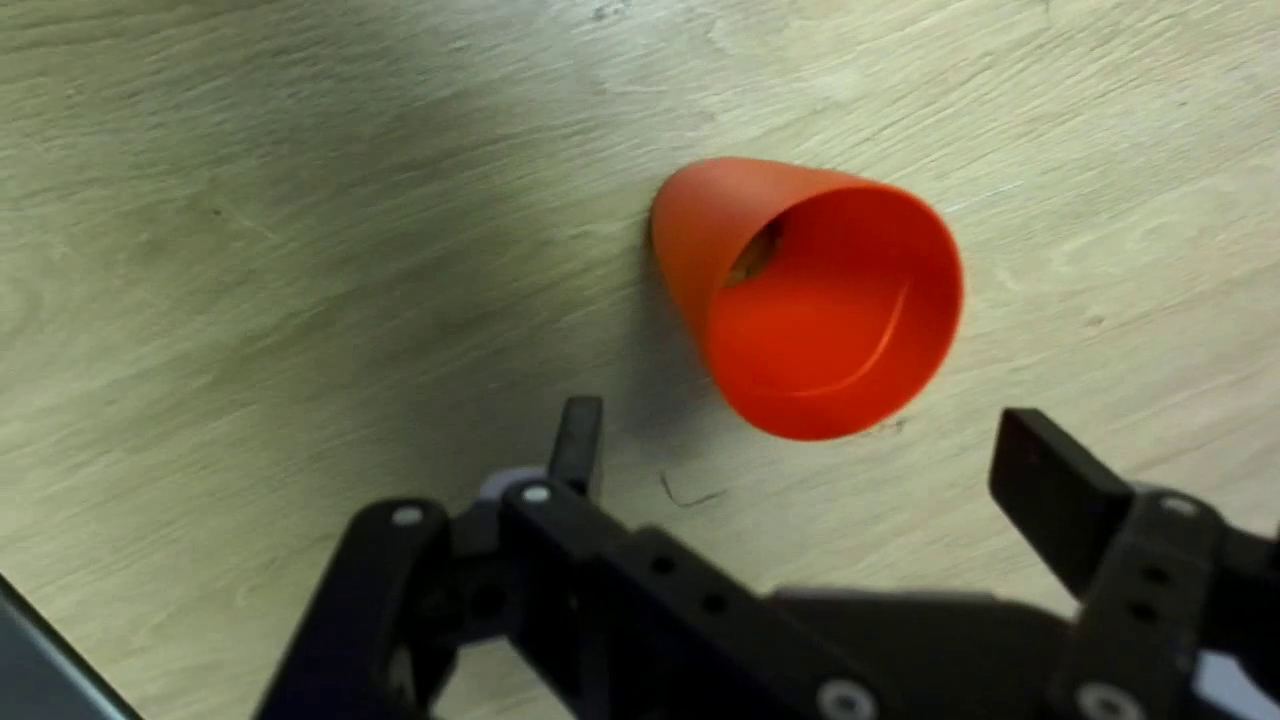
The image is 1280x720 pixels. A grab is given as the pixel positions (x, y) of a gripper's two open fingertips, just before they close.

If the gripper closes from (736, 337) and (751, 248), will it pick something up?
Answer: No

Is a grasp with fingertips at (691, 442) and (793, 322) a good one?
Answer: Yes

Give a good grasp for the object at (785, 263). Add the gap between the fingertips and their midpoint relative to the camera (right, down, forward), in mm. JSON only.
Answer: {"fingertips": [[725, 413], [765, 156]], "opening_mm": 90, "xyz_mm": [34, -23, 247]}

